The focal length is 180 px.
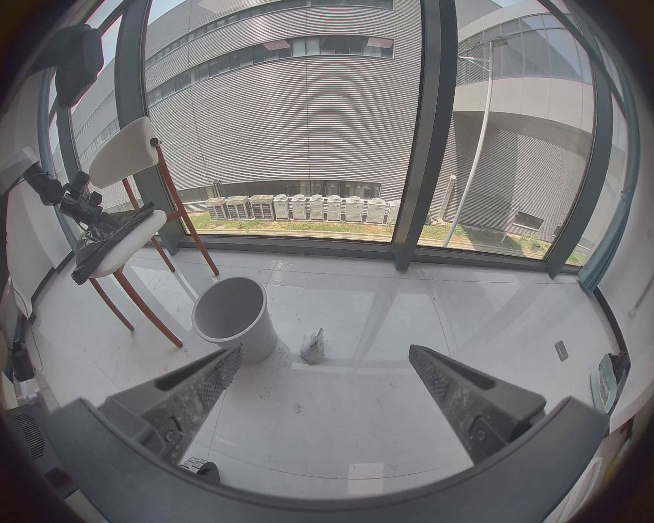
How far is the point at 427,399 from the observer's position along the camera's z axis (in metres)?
0.427

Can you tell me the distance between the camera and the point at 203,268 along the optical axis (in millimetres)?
880

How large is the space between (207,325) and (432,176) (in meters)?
0.940

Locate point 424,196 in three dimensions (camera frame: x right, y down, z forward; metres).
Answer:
(0.398, -0.265, 0.629)

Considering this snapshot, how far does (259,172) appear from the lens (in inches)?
30.08

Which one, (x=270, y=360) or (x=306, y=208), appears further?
(x=306, y=208)

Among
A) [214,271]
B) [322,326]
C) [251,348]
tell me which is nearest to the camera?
[251,348]

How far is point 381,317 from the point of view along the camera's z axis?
2.211ft

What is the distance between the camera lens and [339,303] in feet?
2.395

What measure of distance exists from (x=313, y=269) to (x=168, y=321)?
74.9cm

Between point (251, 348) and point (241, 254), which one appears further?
point (241, 254)

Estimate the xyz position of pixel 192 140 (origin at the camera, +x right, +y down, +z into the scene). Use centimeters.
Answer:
(-68.7, -62.5, 65.8)

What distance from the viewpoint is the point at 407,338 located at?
1.965ft

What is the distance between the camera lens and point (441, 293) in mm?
753

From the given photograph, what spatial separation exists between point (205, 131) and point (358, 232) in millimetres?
939

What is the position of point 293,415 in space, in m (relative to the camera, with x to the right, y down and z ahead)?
(-0.097, 0.454, 0.415)

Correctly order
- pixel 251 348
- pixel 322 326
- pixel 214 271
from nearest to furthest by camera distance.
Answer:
pixel 251 348
pixel 322 326
pixel 214 271

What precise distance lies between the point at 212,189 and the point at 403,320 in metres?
1.144

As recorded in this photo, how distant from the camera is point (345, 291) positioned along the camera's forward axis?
0.776m

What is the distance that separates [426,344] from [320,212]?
755mm

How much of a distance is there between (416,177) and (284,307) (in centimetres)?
76.5

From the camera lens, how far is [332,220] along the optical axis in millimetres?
887

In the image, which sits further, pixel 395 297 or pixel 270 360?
pixel 395 297
